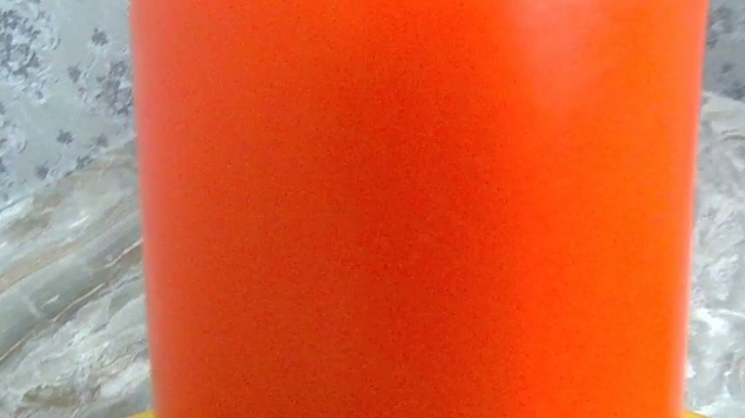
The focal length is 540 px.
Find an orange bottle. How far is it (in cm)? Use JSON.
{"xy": [420, 88], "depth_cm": 4.4}
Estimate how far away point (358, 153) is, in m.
0.045
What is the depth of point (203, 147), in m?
0.049
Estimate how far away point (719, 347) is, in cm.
32.6
